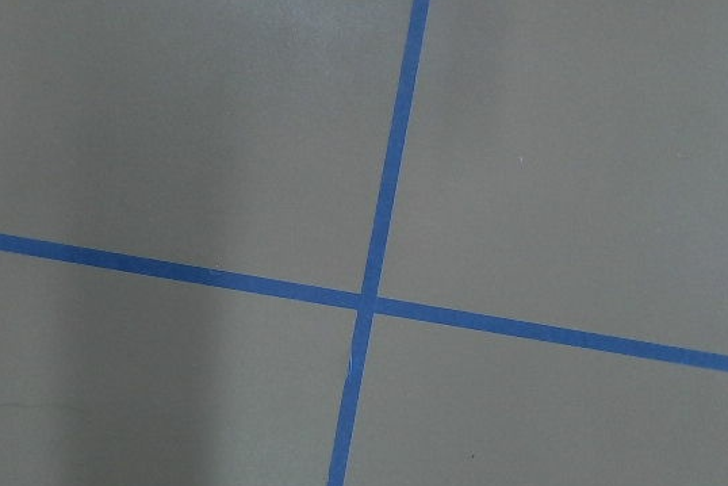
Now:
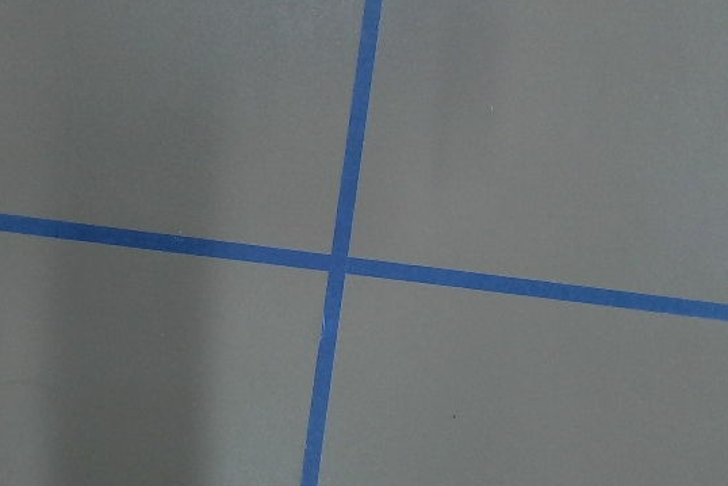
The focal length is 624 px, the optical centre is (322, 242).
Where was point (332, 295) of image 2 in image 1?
[359, 334]
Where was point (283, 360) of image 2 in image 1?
[309, 395]
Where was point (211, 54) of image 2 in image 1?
[254, 96]
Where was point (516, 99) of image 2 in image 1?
[545, 151]
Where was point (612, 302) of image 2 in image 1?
[629, 351]
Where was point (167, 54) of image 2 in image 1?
[211, 94]
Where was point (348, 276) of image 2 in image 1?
[376, 316]
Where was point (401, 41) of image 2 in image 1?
[437, 90]
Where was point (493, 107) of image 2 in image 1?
[522, 158]
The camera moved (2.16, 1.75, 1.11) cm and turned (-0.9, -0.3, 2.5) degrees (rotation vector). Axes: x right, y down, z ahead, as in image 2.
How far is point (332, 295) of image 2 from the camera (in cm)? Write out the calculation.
Match in image 1: (359, 334)
Lens distortion: small
Corrected for the turn = (359, 334) rotated by (0.9, 0.3, -2.5) degrees = (366, 322)
Parallax in x = 366 - 332 = 34 px
Pixels from centre = 366 - 322 = 44 px
Depth = (focal length · move right - pixels from centre · move ahead) / parallax = (624 · 2.16 - 44 · 1.11) / 34 = (1347.84 - 48.84) / 34 = 1299 / 34 = 38.2 cm
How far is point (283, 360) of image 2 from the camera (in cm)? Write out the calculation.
Match in image 1: (309, 395)
Lens distortion: small
Corrected for the turn = (309, 395) rotated by (0.9, 0.3, -2.5) degrees = (319, 385)
Parallax in x = 319 - 283 = 36 px
Pixels from centre = 319 - 322 = -3 px
Depth = (focal length · move right - pixels from centre · move ahead) / parallax = (624 · 2.16 - (-3) · 1.11) / 36 = (1347.84 - (-3.33)) / 36 = 1351.17 / 36 = 37.5 cm
